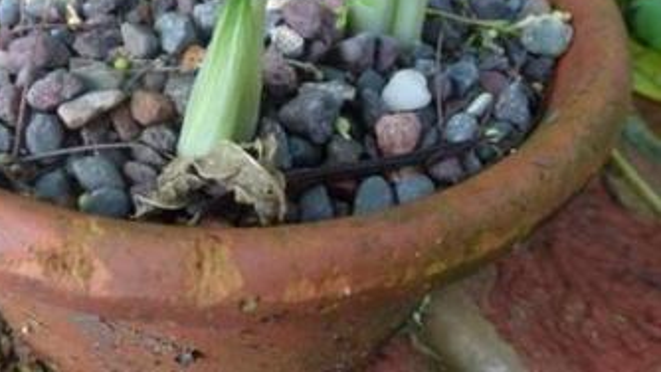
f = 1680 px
The true length of the small stone at pixel (x=90, y=107), not its pixel size, is 0.02 meters.
Seen from the camera, the terracotta pot at pixel (x=204, y=268) lies at a depth of 0.41 meters.
From the terracotta pot at pixel (x=204, y=268) to the small stone at pixel (x=90, y=107) it is 0.07 meters.
